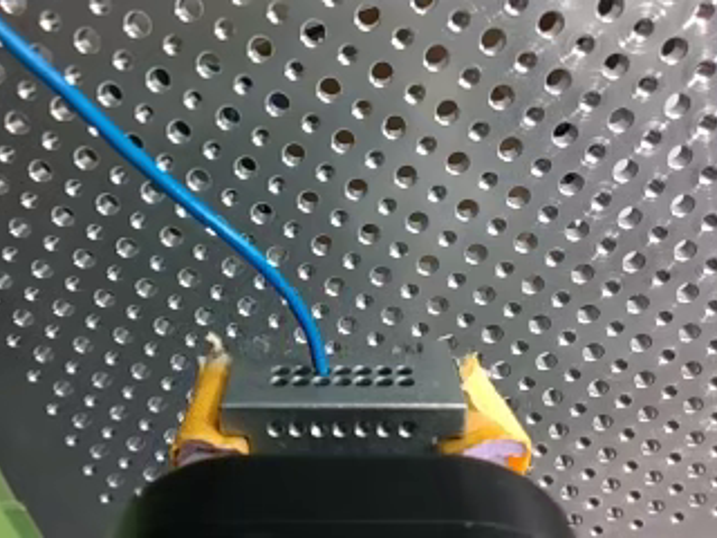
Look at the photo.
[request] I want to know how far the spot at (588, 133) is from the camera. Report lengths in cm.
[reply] Approximately 25.8 cm.
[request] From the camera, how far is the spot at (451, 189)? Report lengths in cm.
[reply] Approximately 26.9 cm.
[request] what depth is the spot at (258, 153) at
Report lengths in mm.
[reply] Approximately 263 mm.
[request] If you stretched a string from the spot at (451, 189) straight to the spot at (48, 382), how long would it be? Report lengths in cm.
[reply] Approximately 20.8 cm.
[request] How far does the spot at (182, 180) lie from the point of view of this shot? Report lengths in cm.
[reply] Approximately 26.8 cm.
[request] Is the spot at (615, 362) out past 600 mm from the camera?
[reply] No.
